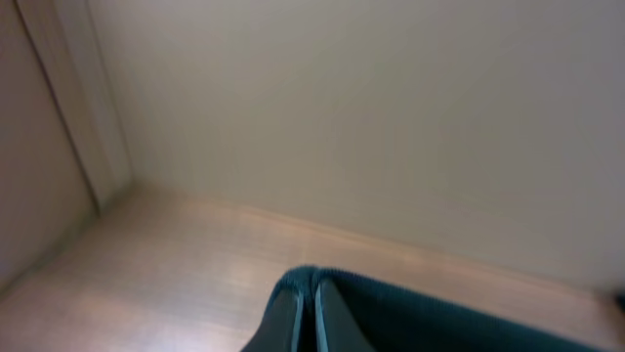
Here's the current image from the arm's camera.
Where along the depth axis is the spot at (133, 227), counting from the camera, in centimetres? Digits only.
64.6
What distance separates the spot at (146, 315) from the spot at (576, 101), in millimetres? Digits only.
710
